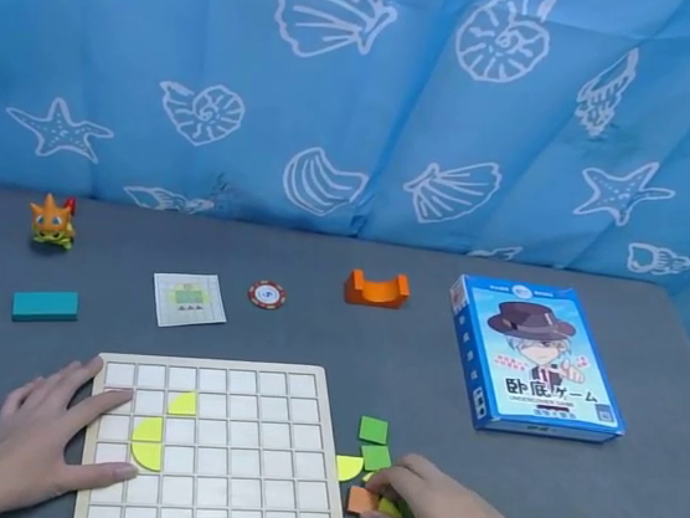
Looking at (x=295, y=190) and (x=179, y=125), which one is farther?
(x=295, y=190)

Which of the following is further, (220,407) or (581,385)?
(581,385)

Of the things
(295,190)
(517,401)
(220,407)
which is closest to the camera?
(220,407)

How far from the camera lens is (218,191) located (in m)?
0.68

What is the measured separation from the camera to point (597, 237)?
0.75 m

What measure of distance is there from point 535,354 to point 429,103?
294 mm

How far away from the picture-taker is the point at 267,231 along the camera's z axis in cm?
70.9

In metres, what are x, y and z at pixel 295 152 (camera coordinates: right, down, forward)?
(-0.053, -0.122, 0.632)

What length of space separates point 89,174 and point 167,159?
0.10 metres

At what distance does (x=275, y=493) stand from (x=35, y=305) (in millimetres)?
304

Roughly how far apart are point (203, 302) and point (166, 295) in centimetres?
4.0

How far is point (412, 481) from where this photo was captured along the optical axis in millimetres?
464

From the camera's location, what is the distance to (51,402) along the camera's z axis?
0.45 m

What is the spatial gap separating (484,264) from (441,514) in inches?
15.95

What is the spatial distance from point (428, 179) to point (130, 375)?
1.246 ft

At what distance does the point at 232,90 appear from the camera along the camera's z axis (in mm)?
579

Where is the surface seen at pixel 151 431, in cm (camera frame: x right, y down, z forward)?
(-16.9, 16.9, 48.9)

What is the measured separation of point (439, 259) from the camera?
75.4 centimetres

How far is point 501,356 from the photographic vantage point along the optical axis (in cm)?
62.5

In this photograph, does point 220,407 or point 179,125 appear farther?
point 179,125

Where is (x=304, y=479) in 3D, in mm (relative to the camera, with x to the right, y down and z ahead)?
(-34, 214, 501)

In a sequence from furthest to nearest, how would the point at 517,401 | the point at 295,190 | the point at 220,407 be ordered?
the point at 295,190 → the point at 517,401 → the point at 220,407

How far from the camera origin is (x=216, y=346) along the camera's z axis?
22.61 inches
